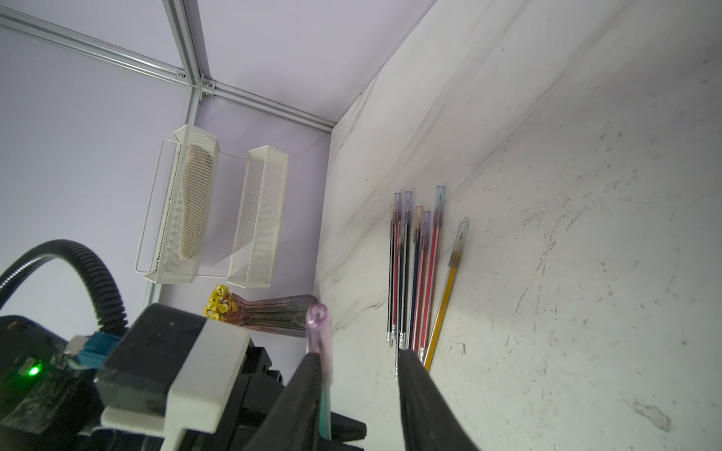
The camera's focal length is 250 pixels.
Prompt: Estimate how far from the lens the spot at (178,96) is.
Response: The depth is 67.6 centimetres.

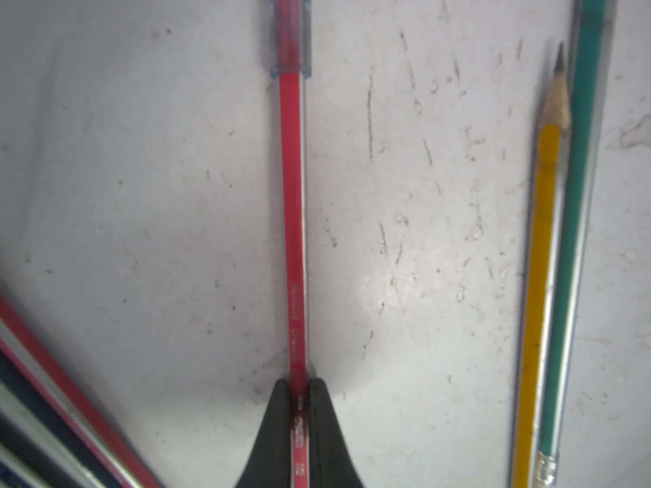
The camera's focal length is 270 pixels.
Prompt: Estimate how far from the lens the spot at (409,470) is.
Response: The depth is 11.5 centimetres.

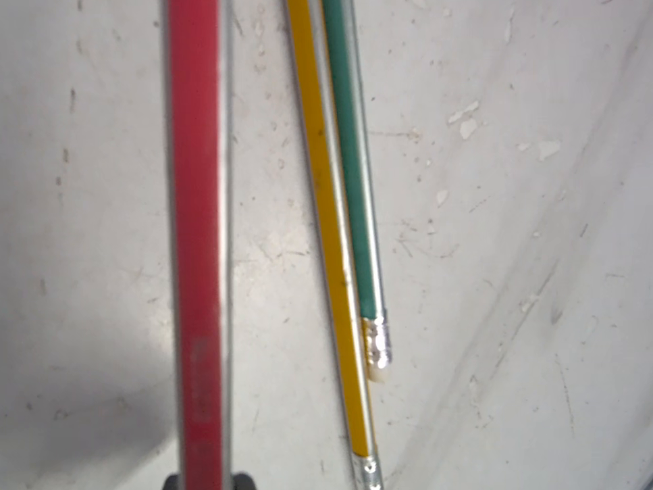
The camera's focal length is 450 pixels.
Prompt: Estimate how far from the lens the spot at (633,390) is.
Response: The depth is 22.9 centimetres.

